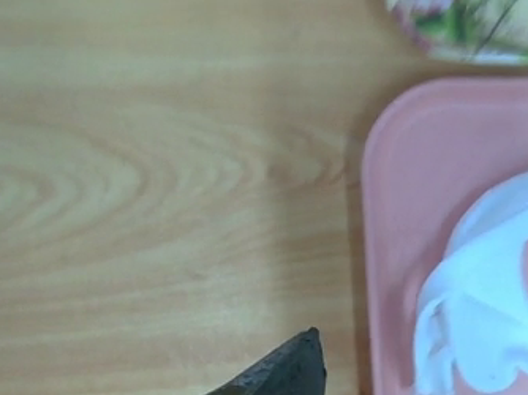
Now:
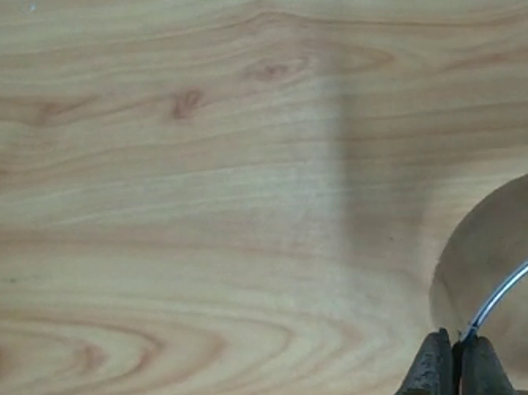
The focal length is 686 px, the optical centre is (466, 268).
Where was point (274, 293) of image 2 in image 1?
out of view
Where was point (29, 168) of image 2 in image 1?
out of view
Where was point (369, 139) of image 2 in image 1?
[58, 28]
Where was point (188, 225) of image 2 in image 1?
out of view
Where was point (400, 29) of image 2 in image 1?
out of view
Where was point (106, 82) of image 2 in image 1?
out of view
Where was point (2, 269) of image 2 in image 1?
out of view
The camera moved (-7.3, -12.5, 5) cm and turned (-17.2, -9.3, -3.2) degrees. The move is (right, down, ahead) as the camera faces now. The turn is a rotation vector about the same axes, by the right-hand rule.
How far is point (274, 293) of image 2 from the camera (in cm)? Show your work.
Match in image 1: out of view, so can't triangulate
Depth by eye ~ 18.0 cm
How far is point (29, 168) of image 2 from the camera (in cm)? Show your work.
Match in image 1: out of view, so can't triangulate
Depth by eye ~ 16.3 cm
